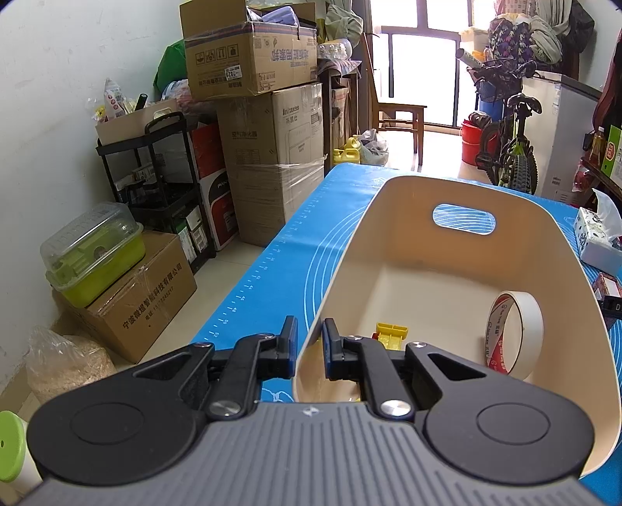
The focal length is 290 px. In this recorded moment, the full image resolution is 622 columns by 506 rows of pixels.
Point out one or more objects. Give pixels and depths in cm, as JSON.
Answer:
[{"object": "cream storage bin", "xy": [393, 218], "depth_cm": 32.6}, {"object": "yellow block", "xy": [391, 335], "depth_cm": 23.6}]

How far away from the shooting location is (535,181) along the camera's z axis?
113.1 cm

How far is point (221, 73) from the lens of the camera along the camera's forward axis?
2.330ft

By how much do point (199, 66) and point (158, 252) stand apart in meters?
0.597

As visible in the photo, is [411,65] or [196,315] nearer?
[196,315]

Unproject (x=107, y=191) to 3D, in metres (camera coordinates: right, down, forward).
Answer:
(-0.806, -0.248, 0.911)

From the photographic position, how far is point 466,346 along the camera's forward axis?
10.11 inches

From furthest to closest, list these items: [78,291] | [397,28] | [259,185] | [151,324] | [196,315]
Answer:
[397,28]
[259,185]
[196,315]
[151,324]
[78,291]

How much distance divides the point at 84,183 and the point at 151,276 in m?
0.487

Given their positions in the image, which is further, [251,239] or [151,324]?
[251,239]

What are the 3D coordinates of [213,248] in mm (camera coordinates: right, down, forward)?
(-404, -23, 1123)

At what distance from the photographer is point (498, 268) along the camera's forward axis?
30.9 cm

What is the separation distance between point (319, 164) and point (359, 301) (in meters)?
1.038

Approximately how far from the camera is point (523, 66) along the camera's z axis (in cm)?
89.0

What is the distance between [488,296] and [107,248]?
892 mm

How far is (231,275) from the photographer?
105.5 centimetres

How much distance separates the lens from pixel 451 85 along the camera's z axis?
2.429 m

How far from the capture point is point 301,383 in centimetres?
12.9
